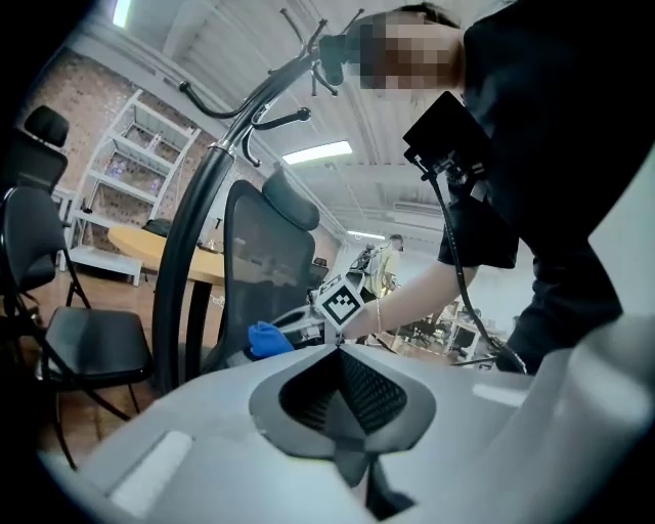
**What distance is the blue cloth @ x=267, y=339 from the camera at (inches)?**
about 9.3 in

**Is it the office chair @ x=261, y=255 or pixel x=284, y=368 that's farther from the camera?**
the office chair @ x=261, y=255

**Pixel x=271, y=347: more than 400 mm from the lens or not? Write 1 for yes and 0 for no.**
0

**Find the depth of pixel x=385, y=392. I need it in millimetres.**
about 63 mm

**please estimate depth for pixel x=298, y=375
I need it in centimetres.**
about 7.0 cm

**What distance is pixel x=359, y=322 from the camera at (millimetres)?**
about 272 mm

